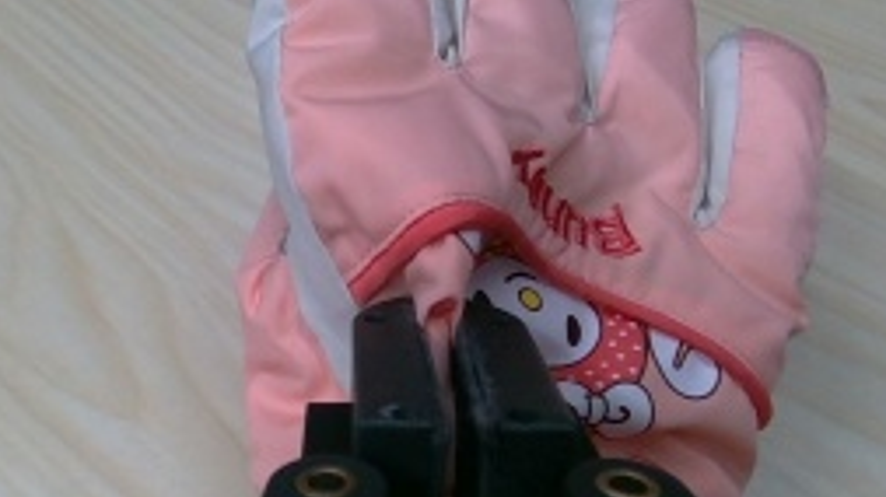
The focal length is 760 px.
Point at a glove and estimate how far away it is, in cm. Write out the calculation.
Location: (523, 162)
Endpoints: (275, 178), (813, 222)
Size in pixels = √((813 − 275)² + (222 − 178)²) = 540 px
Physical size ≈ 9.0 cm
Distance = focal length × physical size ÷ size in pixels = 760 × 9.0 ÷ 540 = 12.7 cm
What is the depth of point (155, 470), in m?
0.182
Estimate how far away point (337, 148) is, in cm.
11.1
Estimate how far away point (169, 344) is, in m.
0.197
